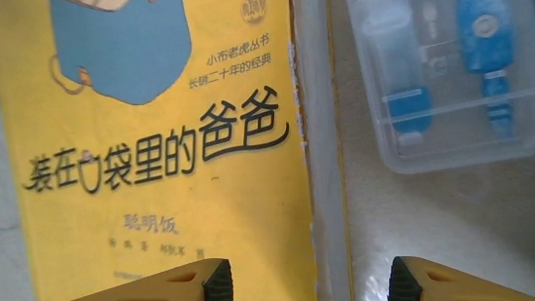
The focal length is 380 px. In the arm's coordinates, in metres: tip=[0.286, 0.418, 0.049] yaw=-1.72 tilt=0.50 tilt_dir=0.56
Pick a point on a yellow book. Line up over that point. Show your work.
Yellow book: at (154, 125)
Where the gripper would land: (342, 250)
Error right in the picture ≈ -0.069 m
Error up in the picture ≈ 0.037 m
Picture right, in the arm's axes = (cos(yaw), sin(yaw)) = (cos(-1.72), sin(-1.72)) = (-0.149, -0.989)
Picture up, in the arm's axes = (-sin(yaw), cos(yaw)) = (0.989, -0.149)
Move = error right × picture right + error up × picture up = -0.069 × (-0.149, -0.989) + 0.037 × (0.989, -0.149) = (0.047, 0.063) m
New position = tip + move = (0.286, 0.418) + (0.047, 0.063) = (0.333, 0.481) m
Distance to move = √(0.047² + 0.063²) = 0.079 m
Lined up already (within 0.02 m)? 0.079 ≥ 0.02, so no
